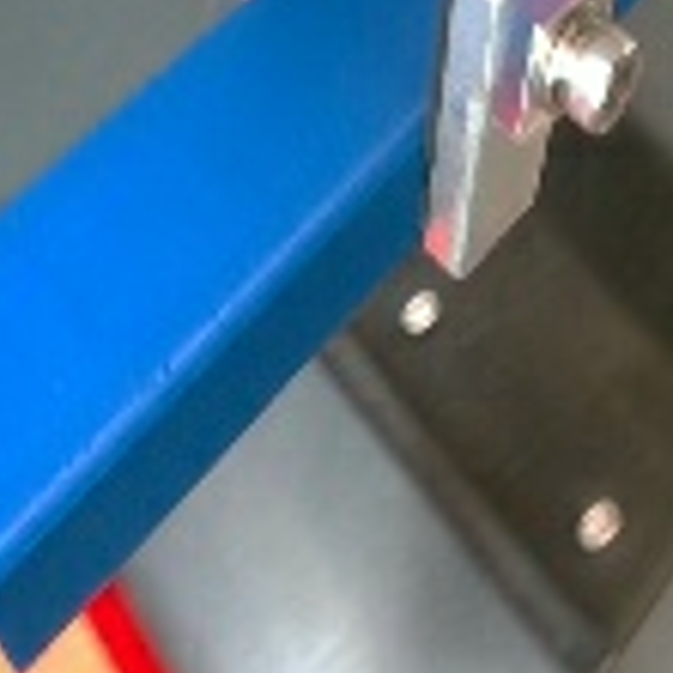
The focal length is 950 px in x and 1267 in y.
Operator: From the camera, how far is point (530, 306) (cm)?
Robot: 31.1 cm, roughly.
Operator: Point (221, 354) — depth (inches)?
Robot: Approximately 4.7 in.
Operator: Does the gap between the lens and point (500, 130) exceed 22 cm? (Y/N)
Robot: N.
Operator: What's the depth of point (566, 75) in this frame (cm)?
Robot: I'd say 11.4 cm.
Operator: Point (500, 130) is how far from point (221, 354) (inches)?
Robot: Roughly 1.7 in.
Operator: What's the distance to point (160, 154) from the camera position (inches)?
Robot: The camera is 5.2 in from point (160, 154).
